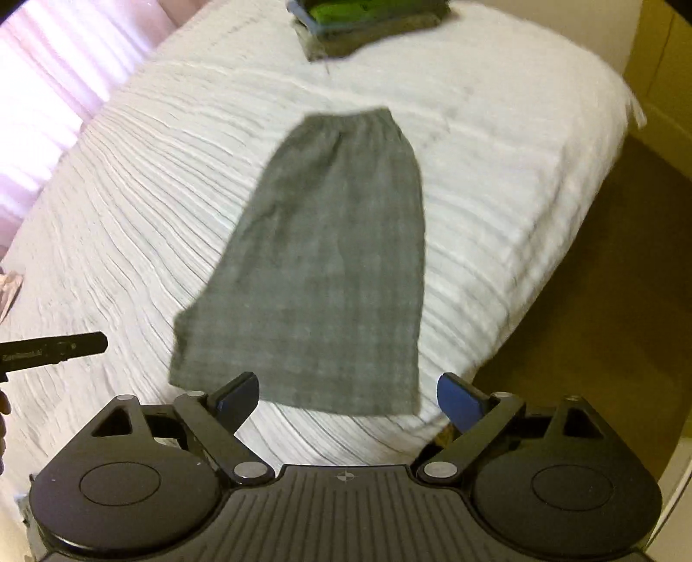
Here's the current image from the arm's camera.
In terms of distance to the camera, which is greater: the surface at x=396, y=60 or the white bed at x=130, y=195? Reply in plain English. Of the surface at x=396, y=60 and the white bed at x=130, y=195, the camera is farther from the white bed at x=130, y=195.
Which is the more distant of the grey checked garment at x=329, y=268 and the surface at x=84, y=202? Reply in plain English. Of the pair the grey checked garment at x=329, y=268 and the surface at x=84, y=202, the one farther out is the surface at x=84, y=202.
How far does the camera sit from the surface at x=441, y=189? In cm, please. Reply in plain English. The surface at x=441, y=189 sits 34 cm from the camera.
Please tell me the depth of the surface at x=547, y=207 as seen from the camera. In cm, please. Reply in plain English. The depth of the surface at x=547, y=207 is 28 cm.
Can you tell if the surface at x=354, y=161 is more than 48 cm away from the camera? No
please estimate depth for the surface at x=363, y=93
In cm, please. Reply in plain English. Along the camera's viewing axis, the surface at x=363, y=93 is 43 cm out.
What depth does the camera see the surface at x=360, y=345 at? In cm, please. Reply in plain English. The z-distance from the camera to the surface at x=360, y=345 is 30 cm.
Compute the norm of the vector from the grey checked garment at x=329, y=268 to the white bed at x=130, y=195. In cm, please. Reply in plain English. Taking depth into account, the grey checked garment at x=329, y=268 and the white bed at x=130, y=195 are 50 cm apart.
